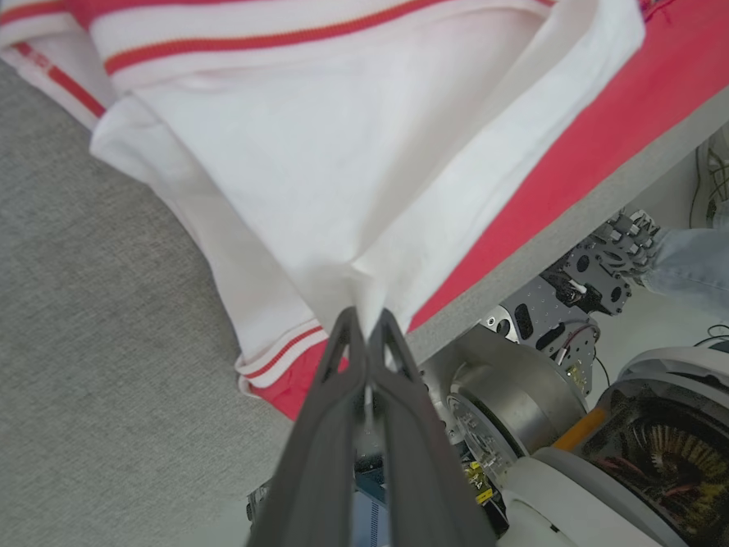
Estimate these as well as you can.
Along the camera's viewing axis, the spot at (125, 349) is 5.8 in out.
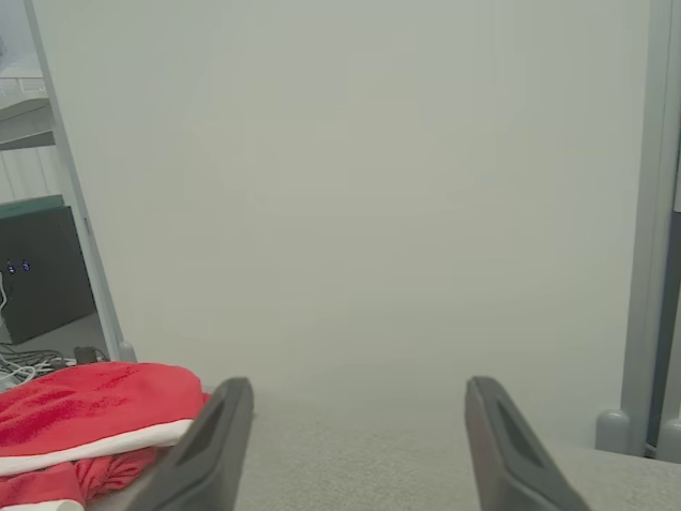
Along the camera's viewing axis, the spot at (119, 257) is 41.2 in out.
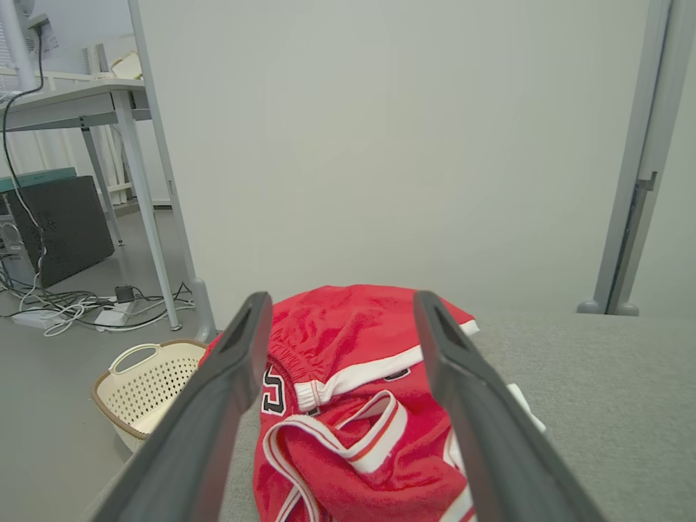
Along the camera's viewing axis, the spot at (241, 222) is 34.1 in out.
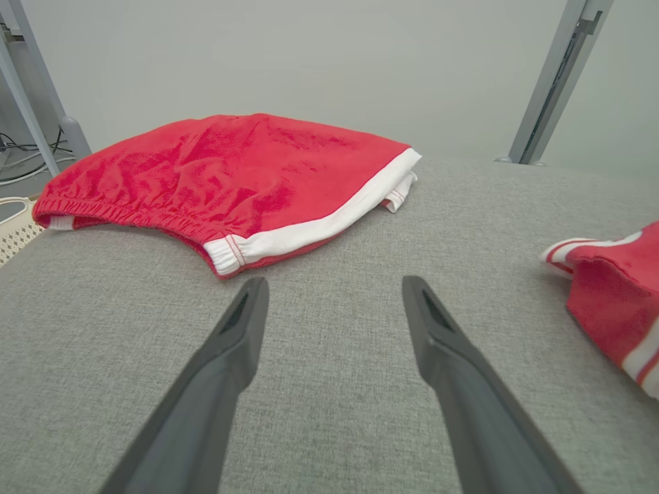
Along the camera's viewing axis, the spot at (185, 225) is 9.0 in out.
